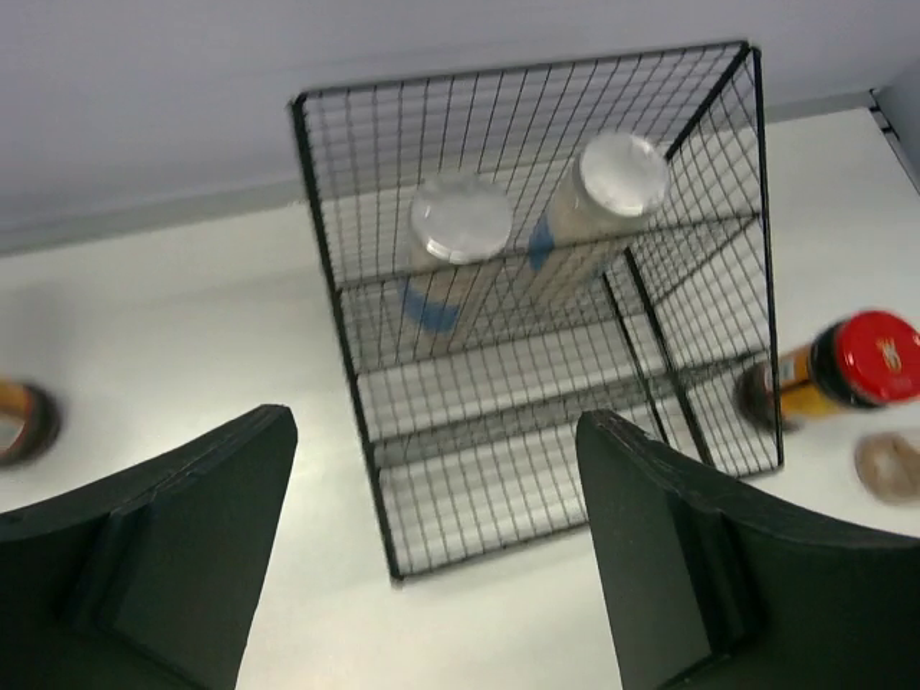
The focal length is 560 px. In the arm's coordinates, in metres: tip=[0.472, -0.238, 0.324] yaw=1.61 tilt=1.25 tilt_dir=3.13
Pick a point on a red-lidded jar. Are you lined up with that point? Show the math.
Red-lidded jar: at (860, 365)
Spot straight below the gripper: (387, 516)
Gap right in the image ~ 0.299 m
Gap up in the image ~ 0.086 m
Image right, in the arm's axes = (cos(yaw), sin(yaw)) = (cos(1.61), sin(1.61)) = (-0.039, 0.999)
Image up, in the arm's axes = (-sin(yaw), cos(yaw)) = (-0.999, -0.039)
Move = gap right * image right + gap up * image up = 0.299 * (-0.039, 0.999) + 0.086 * (-0.999, -0.039) = (-0.098, 0.295) m
Target = tip + move = (0.472, -0.238) + (-0.098, 0.295) = (0.374, 0.057) m
Length of the move = sqrt((-0.098)**2 + 0.295**2) = 0.311 m
Lined up (within 0.02 m)? 0.311 >= 0.02, so no
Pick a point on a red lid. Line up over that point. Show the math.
Red lid: at (877, 344)
Spot straight below the gripper: (387, 516)
Gap right in the image ~ 0.314 m
Gap up in the image ~ 0.103 m
Image right, in the arm's axes = (cos(yaw), sin(yaw)) = (cos(1.61), sin(1.61)) = (-0.039, 0.999)
Image up, in the arm's axes = (-sin(yaw), cos(yaw)) = (-0.999, -0.039)
Move = gap right * image right + gap up * image up = 0.314 * (-0.039, 0.999) + 0.103 * (-0.999, -0.039) = (-0.115, 0.310) m
Target = tip + move = (0.472, -0.238) + (-0.115, 0.310) = (0.357, 0.072) m
Length of the move = sqrt((-0.115)**2 + 0.310**2) = 0.331 m
Lined up before the move (within 0.02 m)? 0.331 >= 0.02, so no
